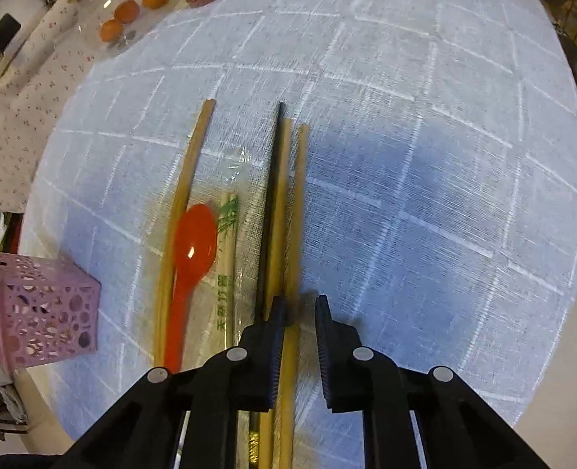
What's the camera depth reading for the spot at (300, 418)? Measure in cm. 12.0
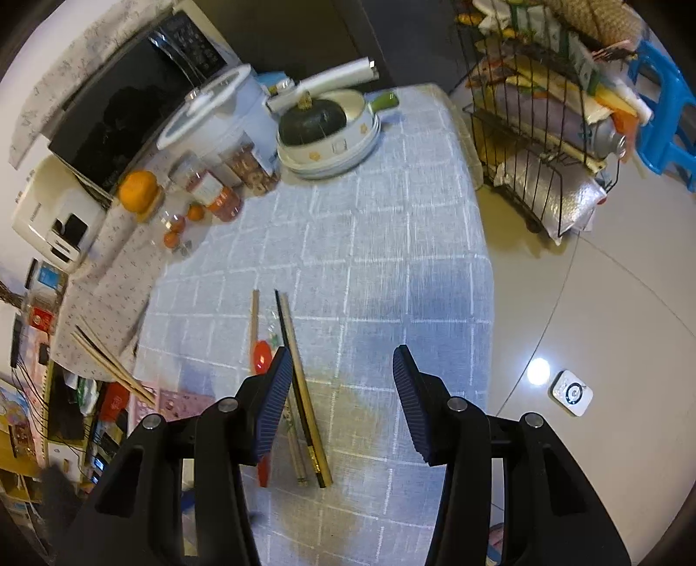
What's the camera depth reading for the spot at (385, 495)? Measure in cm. 20.6
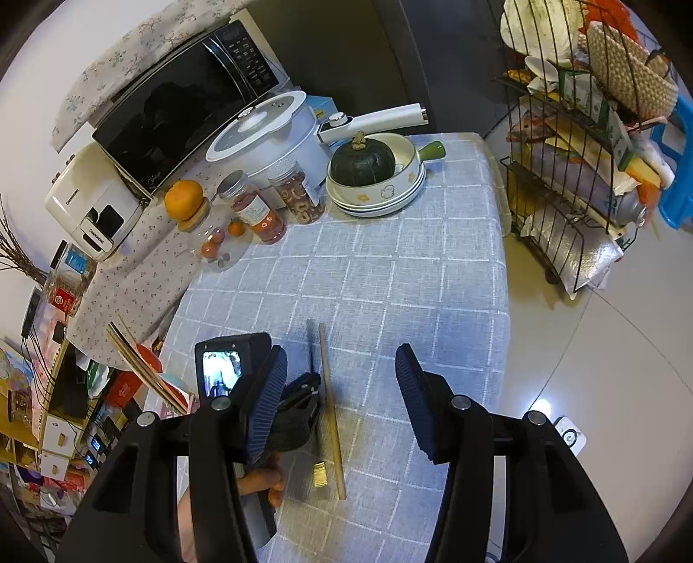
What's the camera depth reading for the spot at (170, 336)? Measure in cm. 49.0
